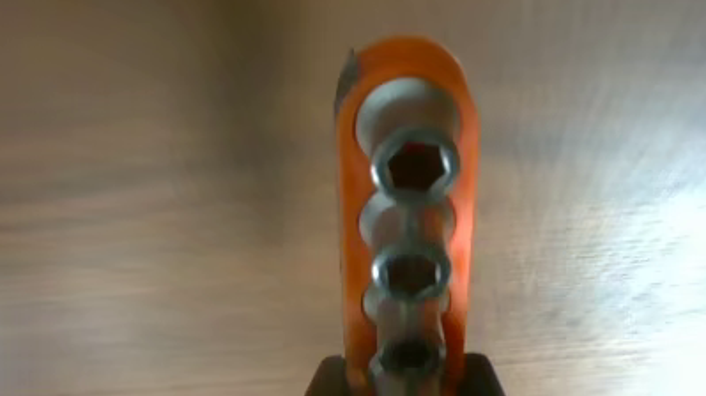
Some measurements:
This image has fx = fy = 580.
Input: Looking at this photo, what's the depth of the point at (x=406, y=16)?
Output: 13.8 cm
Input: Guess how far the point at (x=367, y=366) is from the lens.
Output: 7.7 cm
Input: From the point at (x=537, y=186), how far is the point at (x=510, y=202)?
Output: 0.9 cm
